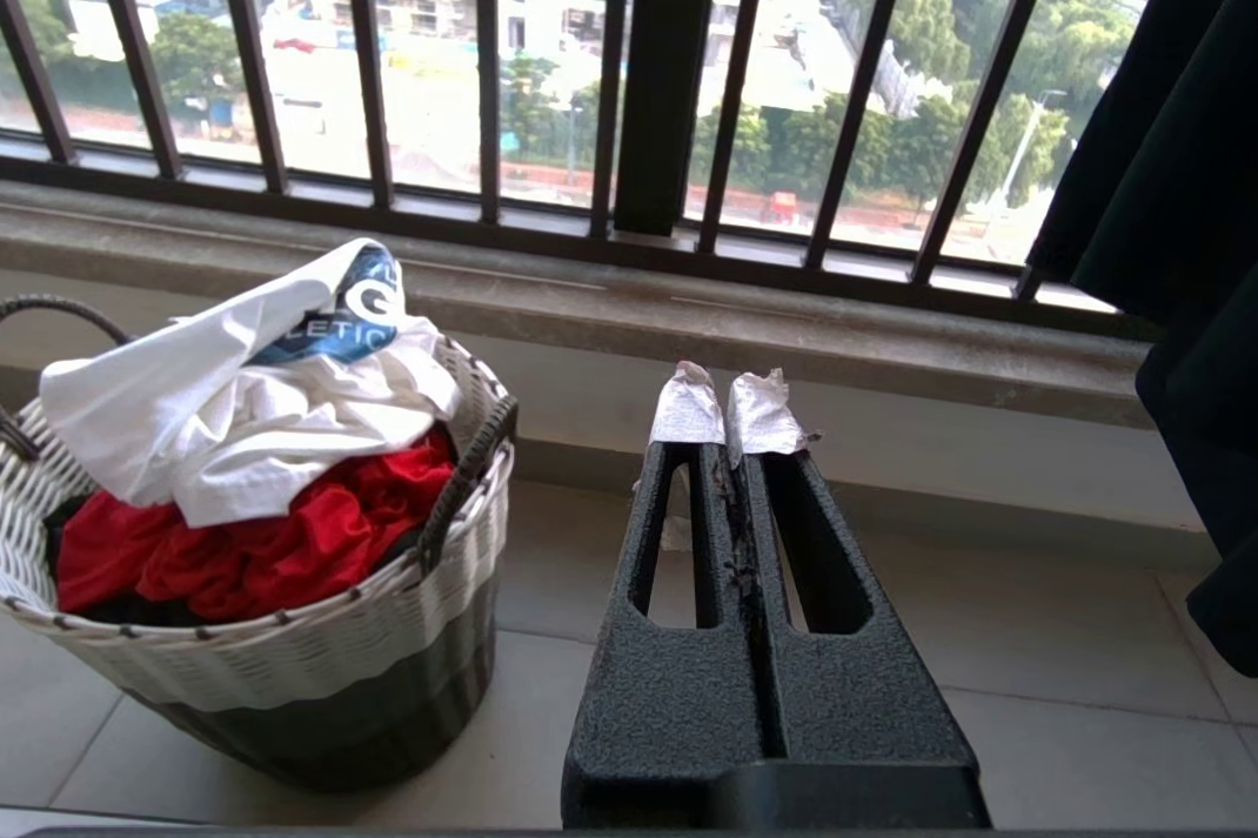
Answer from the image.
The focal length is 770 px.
Answer: to be horizontally centred in the photo, the laundry basket at (332, 689) moves right.
The vertical direction in the picture that takes the white garment at (191, 427) to the laundry basket at (332, 689) is down.
Toward the white garment at (191, 427), the red cloth at (248, 568) must move in the image in this vertical direction: up.
